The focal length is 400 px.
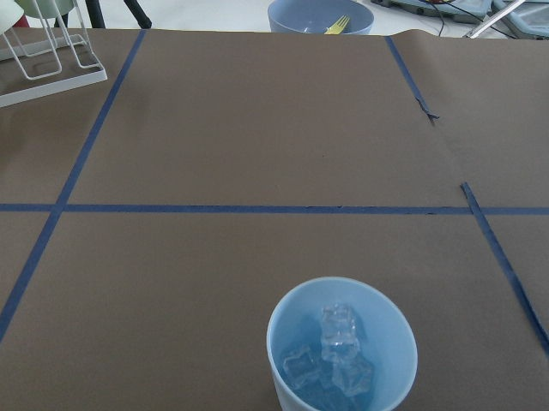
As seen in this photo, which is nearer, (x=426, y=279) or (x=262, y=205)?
(x=426, y=279)

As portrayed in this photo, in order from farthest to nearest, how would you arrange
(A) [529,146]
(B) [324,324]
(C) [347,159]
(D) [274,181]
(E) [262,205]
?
(A) [529,146] → (C) [347,159] → (D) [274,181] → (E) [262,205] → (B) [324,324]

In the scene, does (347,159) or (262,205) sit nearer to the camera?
(262,205)

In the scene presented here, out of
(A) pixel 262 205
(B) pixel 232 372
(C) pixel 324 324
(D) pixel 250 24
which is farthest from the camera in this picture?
(D) pixel 250 24

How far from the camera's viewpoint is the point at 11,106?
483 millimetres

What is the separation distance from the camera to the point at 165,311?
1.001 feet

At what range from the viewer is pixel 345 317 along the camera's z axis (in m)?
0.240

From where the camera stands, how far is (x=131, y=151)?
1.423ft

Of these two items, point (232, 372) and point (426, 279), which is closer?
point (232, 372)

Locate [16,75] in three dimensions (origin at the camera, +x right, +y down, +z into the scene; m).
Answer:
(-0.344, -0.176, 0.529)

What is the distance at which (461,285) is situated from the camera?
331mm

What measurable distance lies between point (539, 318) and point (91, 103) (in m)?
0.519

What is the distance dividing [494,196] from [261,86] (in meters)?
0.314

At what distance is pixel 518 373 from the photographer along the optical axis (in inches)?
11.08

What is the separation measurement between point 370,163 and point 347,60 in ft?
0.774

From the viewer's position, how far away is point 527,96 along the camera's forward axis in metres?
0.546

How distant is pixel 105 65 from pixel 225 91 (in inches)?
7.21

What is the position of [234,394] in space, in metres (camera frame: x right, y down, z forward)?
(-0.027, 0.124, 0.265)

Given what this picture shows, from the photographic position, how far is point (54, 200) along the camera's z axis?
0.380 m

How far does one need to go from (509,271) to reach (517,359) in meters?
0.082

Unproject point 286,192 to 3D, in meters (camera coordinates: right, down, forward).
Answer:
(0.012, -0.016, 0.399)

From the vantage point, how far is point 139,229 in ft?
1.181

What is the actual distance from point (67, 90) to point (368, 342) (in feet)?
1.583
